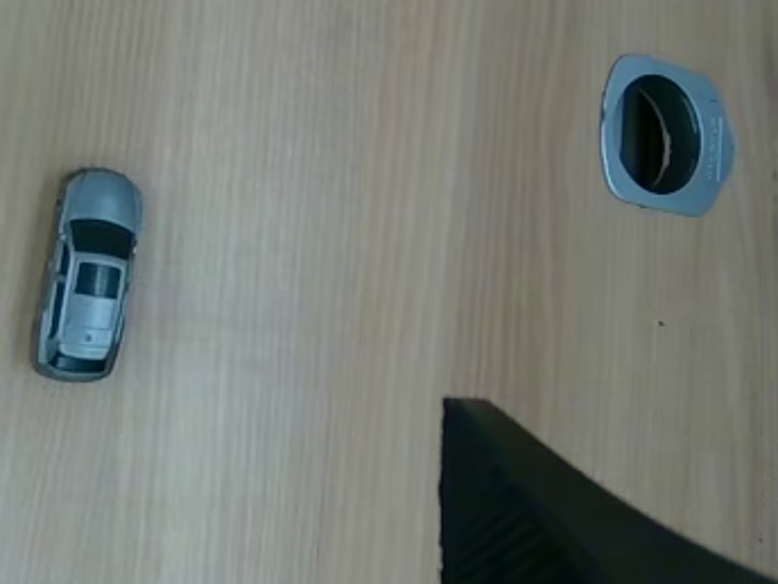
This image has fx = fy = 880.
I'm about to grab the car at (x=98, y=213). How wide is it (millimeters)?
27 millimeters
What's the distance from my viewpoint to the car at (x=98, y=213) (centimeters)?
28.2 centimeters
